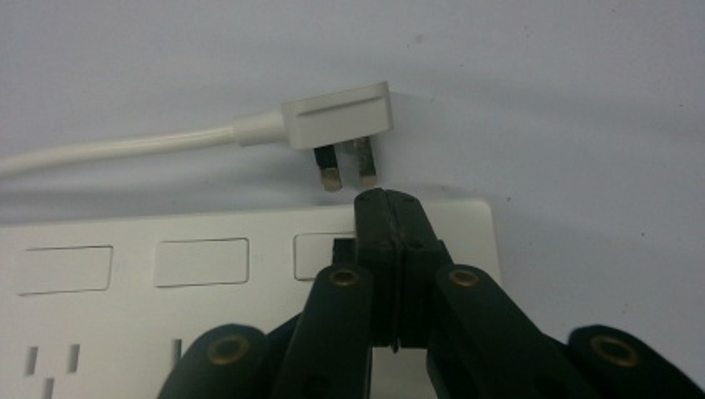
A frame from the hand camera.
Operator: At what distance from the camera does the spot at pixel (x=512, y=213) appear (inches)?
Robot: 5.4 inches.
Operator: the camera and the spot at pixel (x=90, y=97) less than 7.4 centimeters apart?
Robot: No.
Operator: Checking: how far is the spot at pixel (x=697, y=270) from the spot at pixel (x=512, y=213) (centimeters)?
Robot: 6.8 centimeters.
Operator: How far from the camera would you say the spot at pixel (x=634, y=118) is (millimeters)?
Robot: 145 millimeters.
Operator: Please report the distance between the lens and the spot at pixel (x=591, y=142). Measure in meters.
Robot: 0.144 meters.
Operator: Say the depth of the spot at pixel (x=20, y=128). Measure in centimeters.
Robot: 15.4 centimeters.
